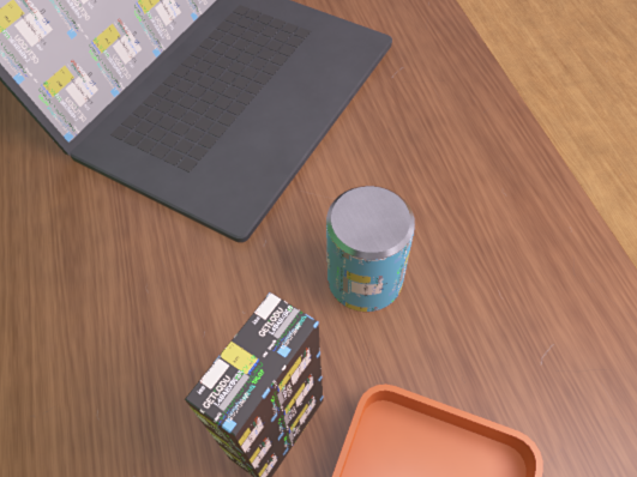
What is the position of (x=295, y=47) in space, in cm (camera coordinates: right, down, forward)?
(-2.8, -24.3, 74.2)

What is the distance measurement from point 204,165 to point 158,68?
170 millimetres

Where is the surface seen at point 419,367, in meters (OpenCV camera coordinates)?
(0.092, 0.117, 0.532)

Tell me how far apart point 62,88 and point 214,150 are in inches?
6.84

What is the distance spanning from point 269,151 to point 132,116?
0.17 meters

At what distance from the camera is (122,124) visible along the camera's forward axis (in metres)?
0.68

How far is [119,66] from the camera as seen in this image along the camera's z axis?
0.69m

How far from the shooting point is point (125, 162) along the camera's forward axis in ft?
2.13

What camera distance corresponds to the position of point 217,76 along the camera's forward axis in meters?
0.72

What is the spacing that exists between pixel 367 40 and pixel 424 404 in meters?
0.47

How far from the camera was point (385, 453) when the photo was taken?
49.1 cm

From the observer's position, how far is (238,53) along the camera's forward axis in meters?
0.74

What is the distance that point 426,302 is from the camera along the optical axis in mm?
566

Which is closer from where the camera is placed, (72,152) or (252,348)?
(252,348)

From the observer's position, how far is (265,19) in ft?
2.53

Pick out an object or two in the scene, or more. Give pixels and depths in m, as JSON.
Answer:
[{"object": "box", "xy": [263, 387], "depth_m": 0.348}, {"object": "laptop", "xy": [157, 65], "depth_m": 0.729}, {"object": "can", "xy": [367, 247], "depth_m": 0.472}]

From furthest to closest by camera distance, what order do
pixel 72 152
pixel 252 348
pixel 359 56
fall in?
1. pixel 359 56
2. pixel 72 152
3. pixel 252 348
